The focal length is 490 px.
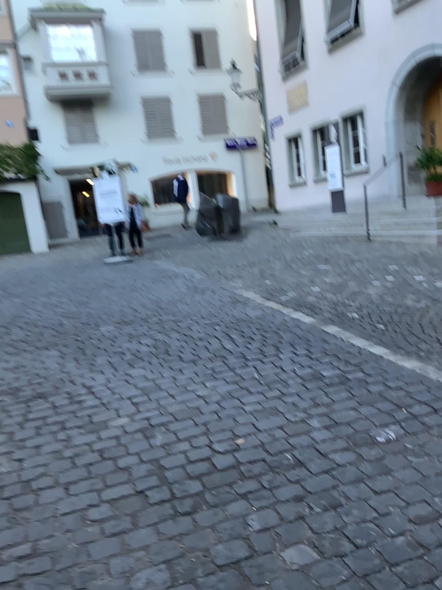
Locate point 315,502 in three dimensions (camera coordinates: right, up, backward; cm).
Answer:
(40, -89, -204)

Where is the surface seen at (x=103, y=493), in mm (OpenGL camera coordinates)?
(-529, -930, -2229)

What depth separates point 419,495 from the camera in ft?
6.70

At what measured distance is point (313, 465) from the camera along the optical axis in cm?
231

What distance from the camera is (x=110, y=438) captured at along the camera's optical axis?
273 cm

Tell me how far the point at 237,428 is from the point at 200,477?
470 mm

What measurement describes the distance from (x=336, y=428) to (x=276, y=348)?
4.40 ft

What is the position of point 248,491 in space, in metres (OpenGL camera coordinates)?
(0.13, -0.89, -2.16)

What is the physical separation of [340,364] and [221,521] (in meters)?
1.77

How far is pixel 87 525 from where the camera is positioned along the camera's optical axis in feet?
6.64

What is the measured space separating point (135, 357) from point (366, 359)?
71.2 inches

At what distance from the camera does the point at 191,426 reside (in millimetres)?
2775

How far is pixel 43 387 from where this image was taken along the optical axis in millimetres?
3547

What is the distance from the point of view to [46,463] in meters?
2.53

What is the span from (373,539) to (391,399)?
1.22 meters

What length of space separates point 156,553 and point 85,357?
98.2 inches

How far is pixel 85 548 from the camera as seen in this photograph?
1891 millimetres

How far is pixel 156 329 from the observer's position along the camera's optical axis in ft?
15.5
